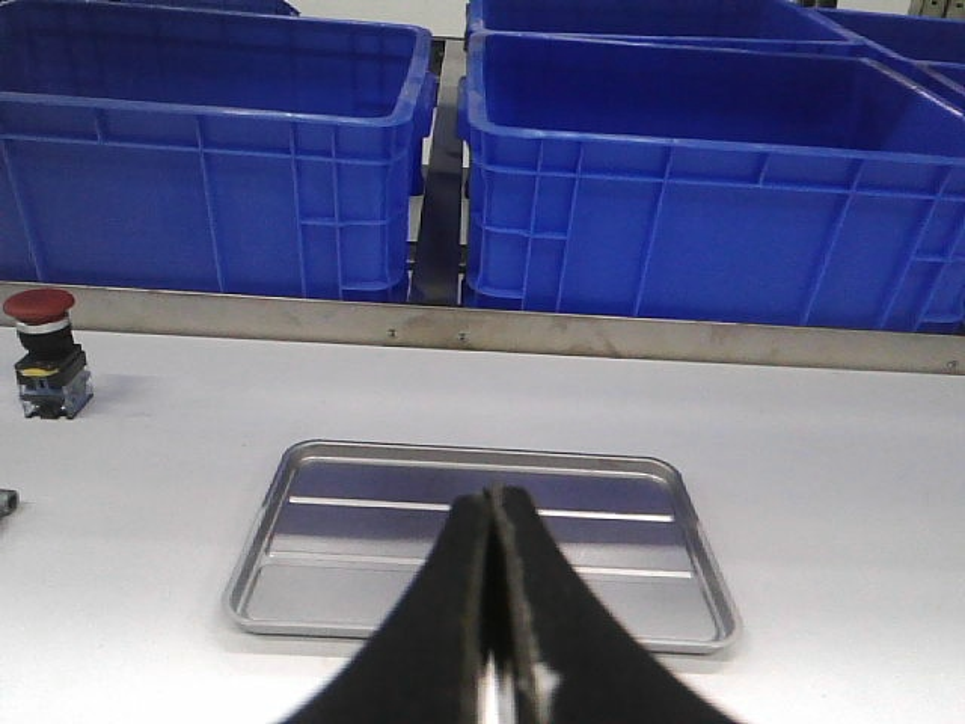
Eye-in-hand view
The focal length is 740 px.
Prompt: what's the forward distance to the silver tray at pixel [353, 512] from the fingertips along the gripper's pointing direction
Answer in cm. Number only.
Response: 25.2

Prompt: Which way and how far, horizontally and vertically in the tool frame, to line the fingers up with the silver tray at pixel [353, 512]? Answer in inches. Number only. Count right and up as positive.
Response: (-2.9, -6.2)

